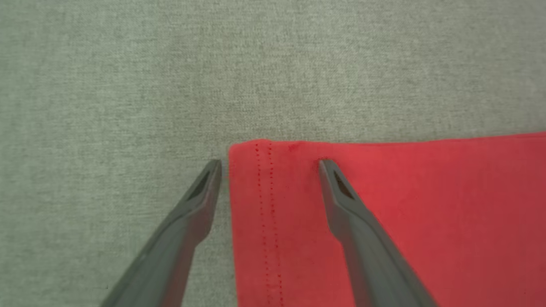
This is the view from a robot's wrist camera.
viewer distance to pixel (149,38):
0.104 meters.
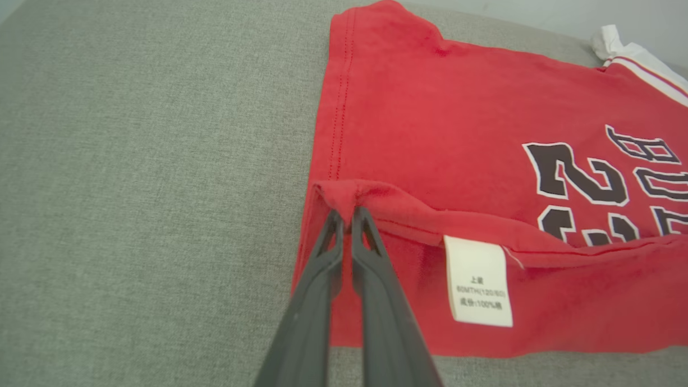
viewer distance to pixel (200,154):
0.163 meters.
